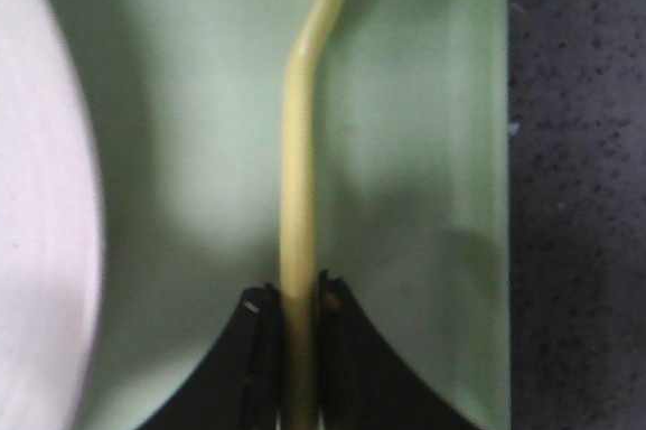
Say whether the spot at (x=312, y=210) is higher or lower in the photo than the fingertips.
higher

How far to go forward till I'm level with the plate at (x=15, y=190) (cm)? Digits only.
2.4

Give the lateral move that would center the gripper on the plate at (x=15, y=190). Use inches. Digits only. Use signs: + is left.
2.7

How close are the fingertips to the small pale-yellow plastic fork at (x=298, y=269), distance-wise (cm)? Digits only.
1.3

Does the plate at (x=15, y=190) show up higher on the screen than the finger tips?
yes

